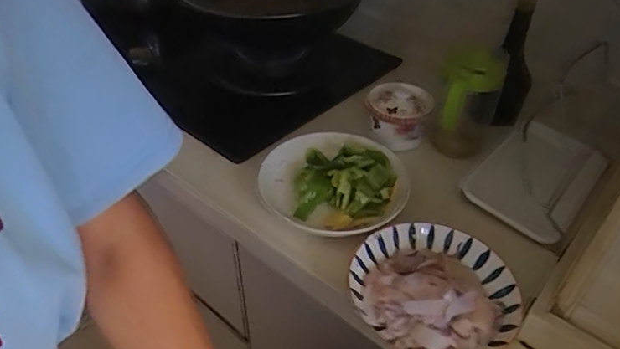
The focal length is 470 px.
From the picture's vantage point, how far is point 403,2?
0.94 metres

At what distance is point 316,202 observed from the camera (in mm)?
614

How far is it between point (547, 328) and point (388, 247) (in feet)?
0.60

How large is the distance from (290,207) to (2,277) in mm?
439

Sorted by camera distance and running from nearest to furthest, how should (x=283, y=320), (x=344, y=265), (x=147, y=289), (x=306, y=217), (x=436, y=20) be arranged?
(x=147, y=289) → (x=344, y=265) → (x=306, y=217) → (x=283, y=320) → (x=436, y=20)

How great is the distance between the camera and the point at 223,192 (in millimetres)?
644

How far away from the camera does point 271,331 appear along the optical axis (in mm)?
784

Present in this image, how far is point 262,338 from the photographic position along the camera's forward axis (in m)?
0.79

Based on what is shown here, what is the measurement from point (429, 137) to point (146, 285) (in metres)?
0.52

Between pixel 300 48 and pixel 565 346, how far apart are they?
0.67m

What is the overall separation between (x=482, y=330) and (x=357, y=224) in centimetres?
18.8

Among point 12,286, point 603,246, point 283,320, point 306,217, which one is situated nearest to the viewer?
point 12,286

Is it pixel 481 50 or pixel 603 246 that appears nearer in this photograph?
pixel 603 246

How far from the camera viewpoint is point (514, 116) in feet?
2.49

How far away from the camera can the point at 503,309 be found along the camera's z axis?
48.7 centimetres

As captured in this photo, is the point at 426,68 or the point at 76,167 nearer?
the point at 76,167

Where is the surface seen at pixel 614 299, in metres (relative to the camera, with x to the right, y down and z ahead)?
(0.280, 0.115, 0.420)

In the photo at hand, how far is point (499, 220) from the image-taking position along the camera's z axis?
0.60 metres

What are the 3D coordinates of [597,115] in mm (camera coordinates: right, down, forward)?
(473, -98, 757)

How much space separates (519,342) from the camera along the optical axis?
48.4 cm

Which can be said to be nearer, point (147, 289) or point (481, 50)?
point (147, 289)

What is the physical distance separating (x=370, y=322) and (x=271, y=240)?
16.4 centimetres

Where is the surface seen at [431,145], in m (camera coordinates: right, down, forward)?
(0.192, -0.046, 0.737)
